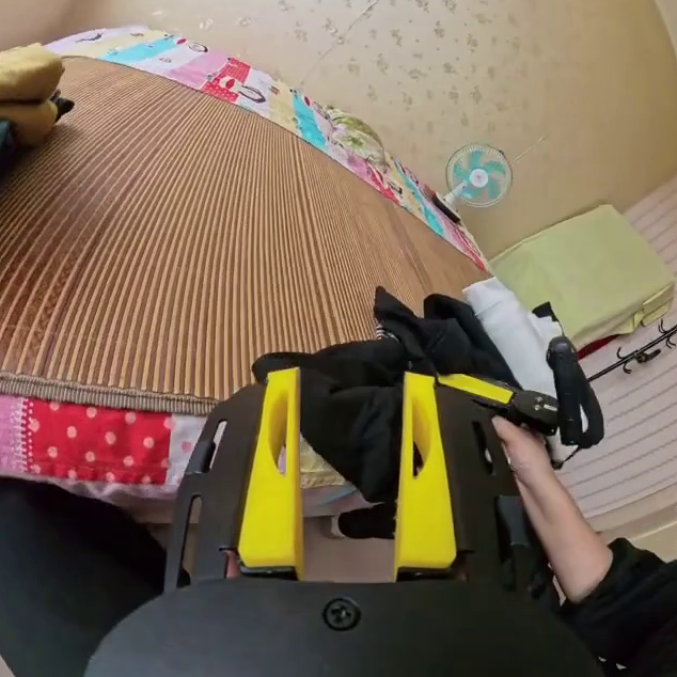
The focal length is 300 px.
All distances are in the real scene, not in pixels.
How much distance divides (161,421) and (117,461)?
49 millimetres

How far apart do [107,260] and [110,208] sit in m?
0.089

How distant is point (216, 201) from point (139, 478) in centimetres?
38.0

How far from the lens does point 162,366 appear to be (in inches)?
9.10

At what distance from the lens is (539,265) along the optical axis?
2.101m

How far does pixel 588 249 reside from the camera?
1.842 m

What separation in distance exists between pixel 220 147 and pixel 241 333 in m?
0.441

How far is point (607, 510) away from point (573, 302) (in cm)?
176.6

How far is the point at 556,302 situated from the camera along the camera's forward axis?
1.929m

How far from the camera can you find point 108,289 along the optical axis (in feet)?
0.773

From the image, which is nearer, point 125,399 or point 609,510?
point 125,399

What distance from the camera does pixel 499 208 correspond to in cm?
197.7

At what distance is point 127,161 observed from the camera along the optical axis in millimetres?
339

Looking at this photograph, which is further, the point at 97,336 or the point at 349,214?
the point at 349,214

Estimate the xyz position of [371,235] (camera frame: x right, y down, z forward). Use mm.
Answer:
(76, -249, 708)

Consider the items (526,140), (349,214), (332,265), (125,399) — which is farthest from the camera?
(526,140)

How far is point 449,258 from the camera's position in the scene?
1093mm

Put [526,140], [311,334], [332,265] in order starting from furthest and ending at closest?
1. [526,140]
2. [332,265]
3. [311,334]

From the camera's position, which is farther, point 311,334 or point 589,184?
point 589,184

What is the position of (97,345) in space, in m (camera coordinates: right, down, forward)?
(-0.197, -0.001, 0.204)

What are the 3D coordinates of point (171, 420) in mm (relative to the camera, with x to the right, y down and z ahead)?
(-135, 61, 215)

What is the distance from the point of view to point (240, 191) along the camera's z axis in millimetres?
465

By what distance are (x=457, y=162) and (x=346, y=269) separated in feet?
4.846
